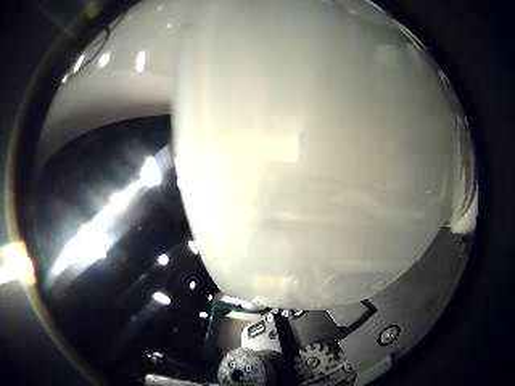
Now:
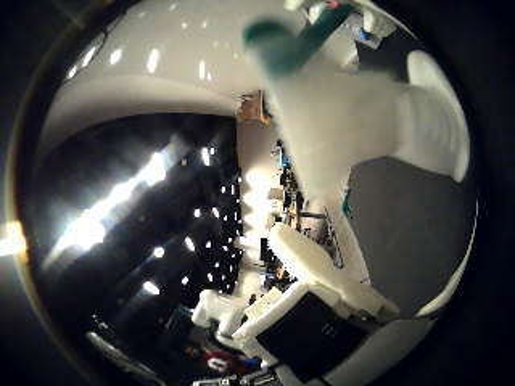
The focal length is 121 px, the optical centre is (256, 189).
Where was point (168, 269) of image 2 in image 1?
[173, 274]
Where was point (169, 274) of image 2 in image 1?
[175, 280]
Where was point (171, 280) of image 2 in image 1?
[178, 286]
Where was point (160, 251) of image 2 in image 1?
[164, 257]
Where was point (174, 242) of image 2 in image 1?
[177, 246]
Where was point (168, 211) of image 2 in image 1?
[168, 214]
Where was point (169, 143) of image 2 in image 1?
[167, 144]
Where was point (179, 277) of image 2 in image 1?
[186, 281]
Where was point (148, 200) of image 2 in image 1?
[147, 205]
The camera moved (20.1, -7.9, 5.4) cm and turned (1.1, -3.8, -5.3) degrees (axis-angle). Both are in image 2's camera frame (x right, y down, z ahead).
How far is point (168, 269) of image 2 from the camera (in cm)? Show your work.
In image 1: (173, 274)
Lens distortion: too large to triangulate
Depth ≈ 263.7 cm
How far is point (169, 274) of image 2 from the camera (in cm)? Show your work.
In image 1: (175, 280)
Lens distortion: too large to triangulate
Depth ≈ 265.7 cm
